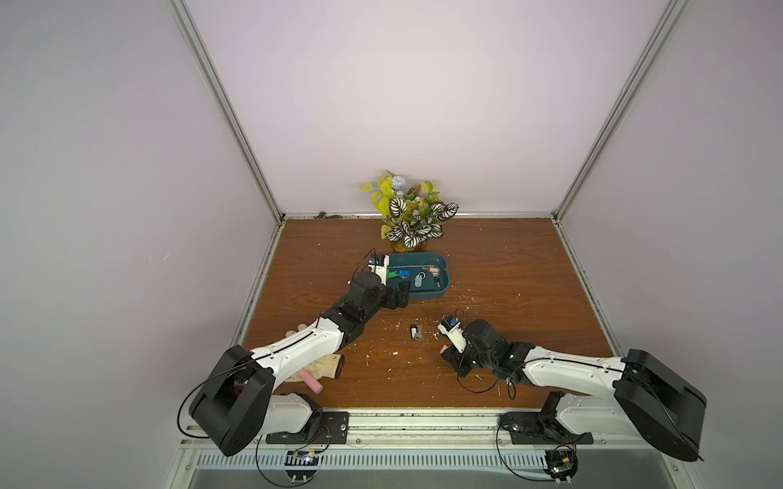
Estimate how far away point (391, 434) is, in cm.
74.8
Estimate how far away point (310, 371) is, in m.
0.837
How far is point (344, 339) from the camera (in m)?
0.620
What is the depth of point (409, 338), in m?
0.907
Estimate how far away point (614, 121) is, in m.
0.919
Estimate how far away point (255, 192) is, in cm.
113.1
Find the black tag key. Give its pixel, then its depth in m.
(415, 332), 0.913 m
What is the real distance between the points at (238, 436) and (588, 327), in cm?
97.6
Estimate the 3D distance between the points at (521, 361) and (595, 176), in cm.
79.2
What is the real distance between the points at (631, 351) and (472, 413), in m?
0.453
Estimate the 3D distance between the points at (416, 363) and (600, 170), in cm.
89.5
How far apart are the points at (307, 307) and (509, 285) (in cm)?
68.8
